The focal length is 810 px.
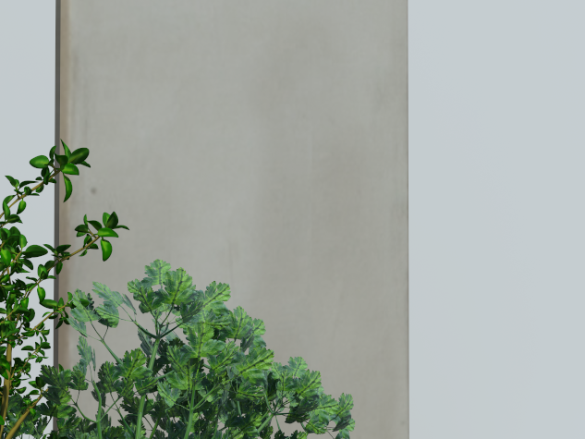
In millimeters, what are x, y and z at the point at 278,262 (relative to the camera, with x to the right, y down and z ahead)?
(-23, 70, 1425)

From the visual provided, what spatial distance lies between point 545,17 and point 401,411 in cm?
91

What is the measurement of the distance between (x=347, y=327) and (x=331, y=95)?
42 cm

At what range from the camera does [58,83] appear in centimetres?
121

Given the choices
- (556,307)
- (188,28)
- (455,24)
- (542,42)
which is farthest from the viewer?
(556,307)

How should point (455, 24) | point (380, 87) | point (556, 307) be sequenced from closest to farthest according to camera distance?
point (380, 87)
point (455, 24)
point (556, 307)

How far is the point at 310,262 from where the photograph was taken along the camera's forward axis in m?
1.46

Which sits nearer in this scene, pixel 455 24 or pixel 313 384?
pixel 313 384

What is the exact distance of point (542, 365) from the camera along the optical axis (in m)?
1.90

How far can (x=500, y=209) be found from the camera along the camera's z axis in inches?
70.2

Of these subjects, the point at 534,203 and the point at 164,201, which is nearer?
the point at 164,201

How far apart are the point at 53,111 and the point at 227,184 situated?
302 millimetres

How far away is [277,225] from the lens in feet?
4.64

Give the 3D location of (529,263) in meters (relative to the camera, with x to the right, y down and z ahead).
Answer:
(0.53, 0.10, 1.84)

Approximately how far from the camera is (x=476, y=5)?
66.1 inches

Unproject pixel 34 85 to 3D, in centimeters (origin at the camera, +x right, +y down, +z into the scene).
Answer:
(-40, -21, 127)

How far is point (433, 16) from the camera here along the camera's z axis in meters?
1.63

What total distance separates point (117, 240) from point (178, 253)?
4.1 inches

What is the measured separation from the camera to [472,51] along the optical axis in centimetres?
169

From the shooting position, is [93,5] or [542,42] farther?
[542,42]

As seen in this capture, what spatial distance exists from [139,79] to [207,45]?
0.13 m

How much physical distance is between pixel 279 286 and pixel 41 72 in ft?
1.74

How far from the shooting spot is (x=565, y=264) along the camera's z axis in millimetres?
1900
